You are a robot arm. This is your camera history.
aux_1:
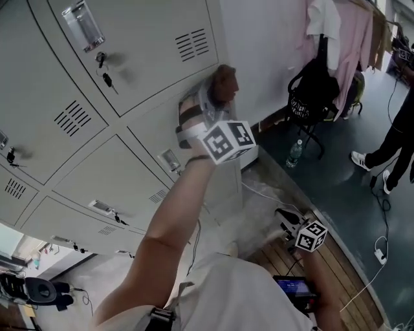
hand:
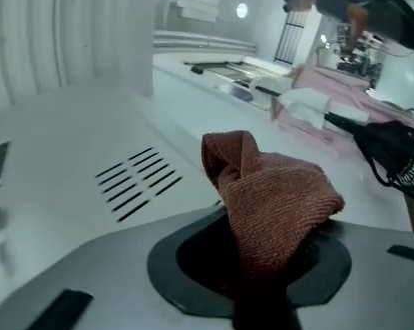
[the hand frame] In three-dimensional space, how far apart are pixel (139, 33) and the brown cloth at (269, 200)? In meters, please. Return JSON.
{"estimate_m": 1.295}

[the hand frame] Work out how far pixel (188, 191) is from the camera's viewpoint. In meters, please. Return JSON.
{"estimate_m": 0.131}

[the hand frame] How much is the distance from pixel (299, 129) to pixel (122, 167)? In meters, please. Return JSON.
{"estimate_m": 0.997}

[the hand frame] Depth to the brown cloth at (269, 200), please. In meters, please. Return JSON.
{"estimate_m": 0.073}

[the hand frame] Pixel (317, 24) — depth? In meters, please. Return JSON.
{"estimate_m": 2.282}

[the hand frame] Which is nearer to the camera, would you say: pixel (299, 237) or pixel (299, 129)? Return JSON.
{"estimate": "pixel (299, 237)"}

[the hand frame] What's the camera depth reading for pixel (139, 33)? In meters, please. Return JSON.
{"estimate_m": 0.811}

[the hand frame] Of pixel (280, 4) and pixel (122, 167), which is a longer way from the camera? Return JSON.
{"estimate": "pixel (280, 4)"}

